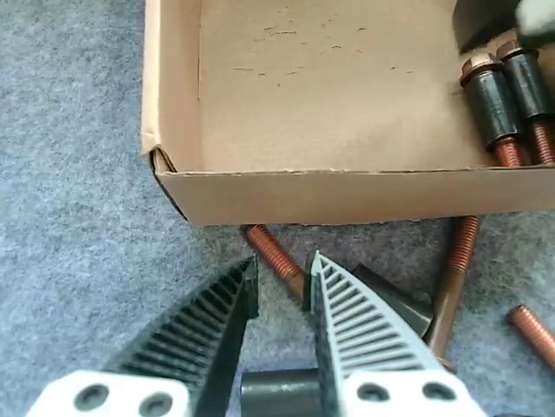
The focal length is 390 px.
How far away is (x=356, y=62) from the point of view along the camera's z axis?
191mm

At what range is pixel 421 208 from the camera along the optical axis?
0.146 meters

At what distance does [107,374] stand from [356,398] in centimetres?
4.7

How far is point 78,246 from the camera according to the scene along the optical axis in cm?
16.3

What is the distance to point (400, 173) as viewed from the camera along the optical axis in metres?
0.115

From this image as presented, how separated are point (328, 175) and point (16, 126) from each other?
15.1 cm

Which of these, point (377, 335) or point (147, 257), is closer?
point (377, 335)

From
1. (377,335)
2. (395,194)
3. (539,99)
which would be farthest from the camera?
(539,99)

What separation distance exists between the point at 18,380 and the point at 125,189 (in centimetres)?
8.2

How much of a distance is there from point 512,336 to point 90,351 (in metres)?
0.168

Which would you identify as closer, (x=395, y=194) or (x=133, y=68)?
(x=395, y=194)

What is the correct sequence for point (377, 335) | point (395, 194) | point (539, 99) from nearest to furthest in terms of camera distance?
1. point (377, 335)
2. point (395, 194)
3. point (539, 99)

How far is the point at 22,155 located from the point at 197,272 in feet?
0.314

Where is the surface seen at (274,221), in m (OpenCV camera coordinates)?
(0.001, 0.007, 0.152)

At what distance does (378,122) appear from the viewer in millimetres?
180

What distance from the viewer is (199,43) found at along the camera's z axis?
18.8 cm

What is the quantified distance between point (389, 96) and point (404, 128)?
0.68 inches

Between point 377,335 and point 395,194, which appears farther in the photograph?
point 395,194

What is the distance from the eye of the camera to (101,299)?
155 millimetres

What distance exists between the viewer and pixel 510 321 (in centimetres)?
16.0

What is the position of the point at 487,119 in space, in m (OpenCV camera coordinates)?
(0.095, -0.037, 0.173)

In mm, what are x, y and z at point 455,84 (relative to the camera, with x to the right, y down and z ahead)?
(88, -57, 189)

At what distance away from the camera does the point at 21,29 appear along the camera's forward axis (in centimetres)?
19.8
